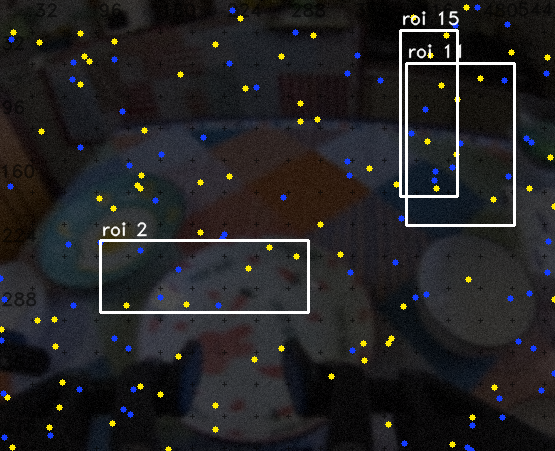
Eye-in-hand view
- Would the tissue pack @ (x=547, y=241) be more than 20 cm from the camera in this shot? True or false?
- true
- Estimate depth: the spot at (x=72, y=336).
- 32.7 cm
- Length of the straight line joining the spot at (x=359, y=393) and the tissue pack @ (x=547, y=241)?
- 35.4 cm
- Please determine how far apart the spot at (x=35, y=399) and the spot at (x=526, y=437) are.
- 10.9 cm
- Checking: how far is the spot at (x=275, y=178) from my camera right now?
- 49.1 cm
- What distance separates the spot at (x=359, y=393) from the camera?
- 7.7 cm
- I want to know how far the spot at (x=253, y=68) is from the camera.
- 123.3 cm
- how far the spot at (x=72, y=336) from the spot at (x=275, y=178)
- 32.4 cm
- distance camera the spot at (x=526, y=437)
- 5.1 cm
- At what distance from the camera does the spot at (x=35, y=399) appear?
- 6.4 cm
